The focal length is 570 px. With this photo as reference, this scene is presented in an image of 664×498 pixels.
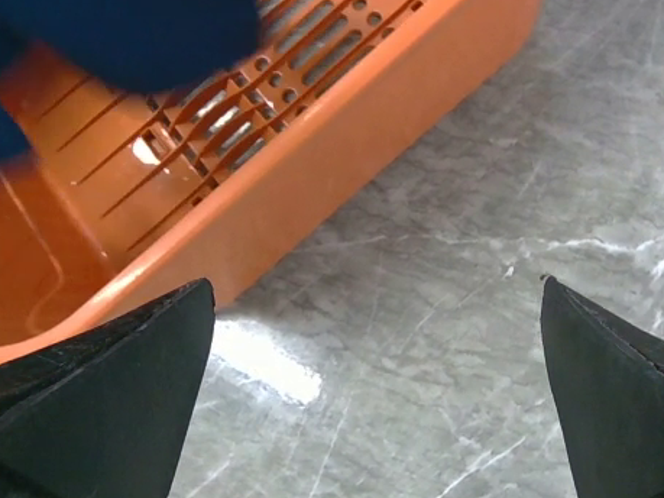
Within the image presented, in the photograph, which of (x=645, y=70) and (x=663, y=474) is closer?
(x=663, y=474)

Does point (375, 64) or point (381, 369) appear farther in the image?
point (381, 369)

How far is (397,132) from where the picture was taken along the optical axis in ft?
0.999

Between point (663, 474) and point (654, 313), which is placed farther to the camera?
point (654, 313)

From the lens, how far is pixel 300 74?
0.384 metres

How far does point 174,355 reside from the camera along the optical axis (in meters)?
0.129

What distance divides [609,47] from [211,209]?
0.280 m

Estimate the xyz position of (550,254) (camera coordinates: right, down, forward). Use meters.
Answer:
(0.136, 0.003, 0.342)

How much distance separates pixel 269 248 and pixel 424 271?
104 millimetres

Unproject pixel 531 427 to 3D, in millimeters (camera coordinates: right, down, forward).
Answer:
(120, 107, 335)

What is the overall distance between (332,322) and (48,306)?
163 millimetres

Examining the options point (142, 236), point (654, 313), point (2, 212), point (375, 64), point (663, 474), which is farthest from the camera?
point (142, 236)

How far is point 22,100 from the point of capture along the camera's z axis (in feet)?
1.435

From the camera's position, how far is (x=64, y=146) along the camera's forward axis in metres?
0.426

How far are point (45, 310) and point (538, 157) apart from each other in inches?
11.86

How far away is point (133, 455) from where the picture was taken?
0.111m

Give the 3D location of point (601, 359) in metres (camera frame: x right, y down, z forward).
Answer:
(0.050, 0.021, 0.101)

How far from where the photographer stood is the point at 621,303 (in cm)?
32.7

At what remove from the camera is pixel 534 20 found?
0.316m

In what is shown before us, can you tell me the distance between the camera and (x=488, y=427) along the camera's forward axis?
342 mm

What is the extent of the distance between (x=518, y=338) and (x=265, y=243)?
16.4 cm

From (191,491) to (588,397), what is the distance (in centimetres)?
34.5

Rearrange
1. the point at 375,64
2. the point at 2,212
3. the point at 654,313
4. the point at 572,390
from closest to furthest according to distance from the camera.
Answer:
the point at 572,390 → the point at 375,64 → the point at 654,313 → the point at 2,212
